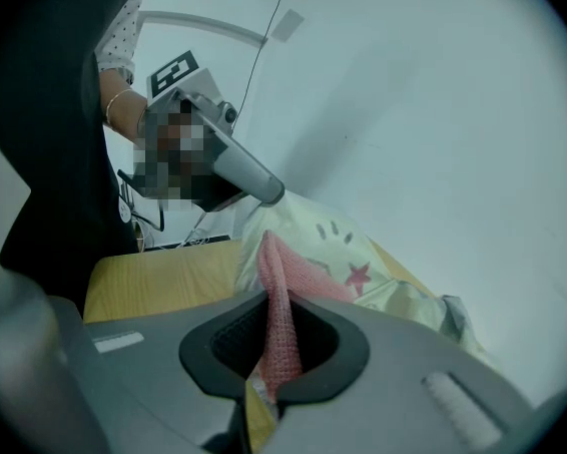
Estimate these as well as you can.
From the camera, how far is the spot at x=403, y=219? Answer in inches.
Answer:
Roughly 13 in
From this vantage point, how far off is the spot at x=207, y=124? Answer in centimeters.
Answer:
Roughly 10 cm
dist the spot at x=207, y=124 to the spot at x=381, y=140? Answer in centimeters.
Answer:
Roughly 45 cm
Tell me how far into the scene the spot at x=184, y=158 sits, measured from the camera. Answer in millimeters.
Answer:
Roughly 105 mm
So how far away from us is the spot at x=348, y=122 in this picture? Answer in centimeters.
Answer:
Roughly 41 cm
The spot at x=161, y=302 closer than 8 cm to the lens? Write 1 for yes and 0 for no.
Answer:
0
